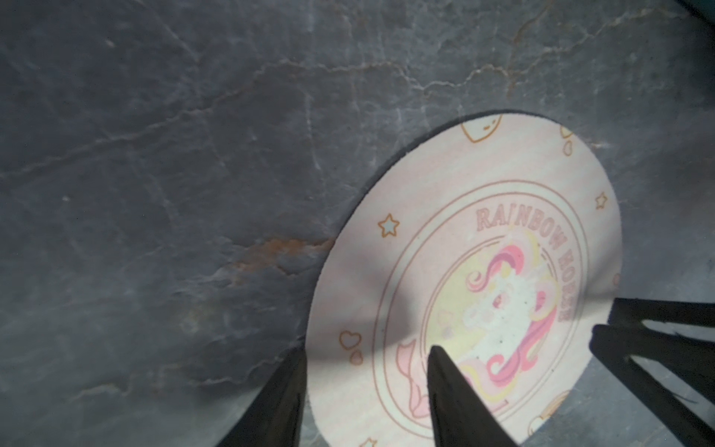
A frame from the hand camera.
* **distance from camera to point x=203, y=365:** 3.4 inches.
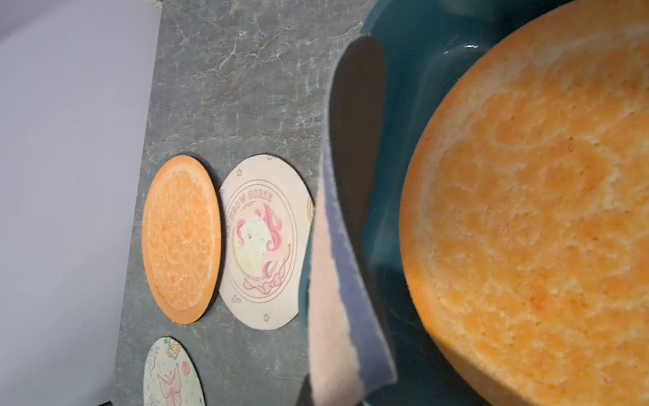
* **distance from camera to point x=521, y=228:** 7.5 inches.
